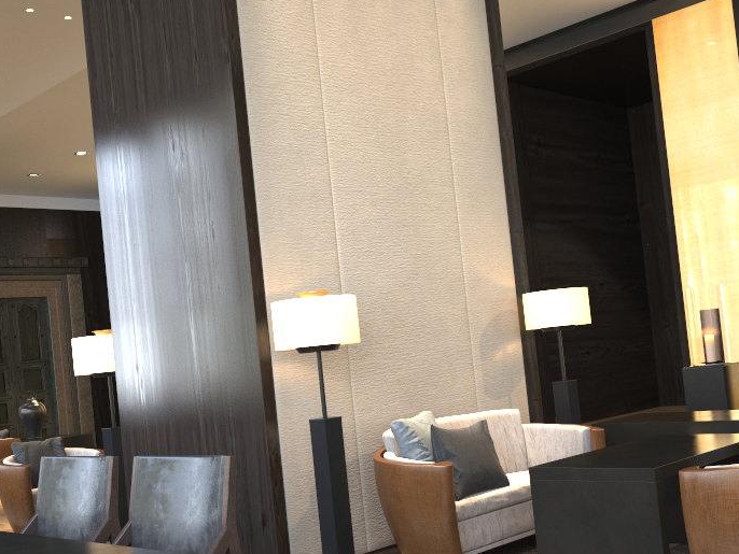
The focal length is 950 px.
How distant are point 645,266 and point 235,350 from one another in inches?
381

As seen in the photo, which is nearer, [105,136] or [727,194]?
[105,136]

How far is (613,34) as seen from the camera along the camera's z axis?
10.1 m

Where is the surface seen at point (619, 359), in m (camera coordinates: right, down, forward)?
(3.25, 1.08, 12.27)

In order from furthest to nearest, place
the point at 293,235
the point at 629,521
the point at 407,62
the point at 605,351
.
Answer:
1. the point at 605,351
2. the point at 407,62
3. the point at 293,235
4. the point at 629,521

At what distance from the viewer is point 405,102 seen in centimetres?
526

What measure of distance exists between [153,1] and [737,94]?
6.27 meters

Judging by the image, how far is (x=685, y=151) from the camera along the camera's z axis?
949 centimetres

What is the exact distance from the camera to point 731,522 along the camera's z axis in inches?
118

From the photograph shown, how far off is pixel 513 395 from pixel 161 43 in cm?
276

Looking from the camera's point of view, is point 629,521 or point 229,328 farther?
point 229,328

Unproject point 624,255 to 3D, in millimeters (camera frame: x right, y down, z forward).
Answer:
(3399, -285, 12674)

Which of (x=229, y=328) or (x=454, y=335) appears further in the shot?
(x=454, y=335)

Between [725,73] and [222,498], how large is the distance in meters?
8.20

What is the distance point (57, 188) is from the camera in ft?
52.6

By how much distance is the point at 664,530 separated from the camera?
11.4 feet

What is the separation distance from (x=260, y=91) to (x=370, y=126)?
72 cm

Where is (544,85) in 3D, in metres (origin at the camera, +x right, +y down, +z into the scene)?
(2.12, -2.31, 11.61)

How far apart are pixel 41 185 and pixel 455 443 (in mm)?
12836

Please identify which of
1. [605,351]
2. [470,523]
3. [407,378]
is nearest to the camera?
[470,523]

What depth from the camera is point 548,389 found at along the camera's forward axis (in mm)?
11091

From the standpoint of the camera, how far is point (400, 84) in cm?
525

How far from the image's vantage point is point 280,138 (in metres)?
4.59
